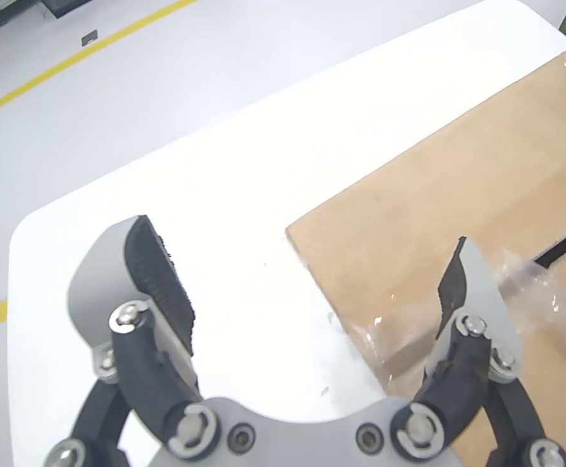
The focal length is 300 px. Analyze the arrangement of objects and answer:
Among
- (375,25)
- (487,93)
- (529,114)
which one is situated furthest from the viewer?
(375,25)

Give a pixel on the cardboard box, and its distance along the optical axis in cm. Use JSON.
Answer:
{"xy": [485, 173], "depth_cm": 20.9}

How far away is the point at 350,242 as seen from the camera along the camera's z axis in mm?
219

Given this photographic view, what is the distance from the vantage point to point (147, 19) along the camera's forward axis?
5.908ft

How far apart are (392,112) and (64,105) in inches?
75.20

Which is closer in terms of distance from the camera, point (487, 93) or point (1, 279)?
point (487, 93)

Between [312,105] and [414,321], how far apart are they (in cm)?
39.6

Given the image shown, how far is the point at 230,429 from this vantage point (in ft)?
0.20

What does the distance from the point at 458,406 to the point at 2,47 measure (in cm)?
325.5

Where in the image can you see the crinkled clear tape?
(548, 298)

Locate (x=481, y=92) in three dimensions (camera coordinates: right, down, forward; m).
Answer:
(0.294, -0.210, 0.412)

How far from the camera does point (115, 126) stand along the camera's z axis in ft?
4.96

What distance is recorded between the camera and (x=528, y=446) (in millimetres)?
60

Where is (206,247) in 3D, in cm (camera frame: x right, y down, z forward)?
(-10.8, 2.0, 44.1)

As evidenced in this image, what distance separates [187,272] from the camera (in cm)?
43.5

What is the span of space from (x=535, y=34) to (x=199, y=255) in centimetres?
63.3

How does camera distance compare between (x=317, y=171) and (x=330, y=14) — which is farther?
(x=330, y=14)

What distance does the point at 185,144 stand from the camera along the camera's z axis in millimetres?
523

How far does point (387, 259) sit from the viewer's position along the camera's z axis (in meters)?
0.21
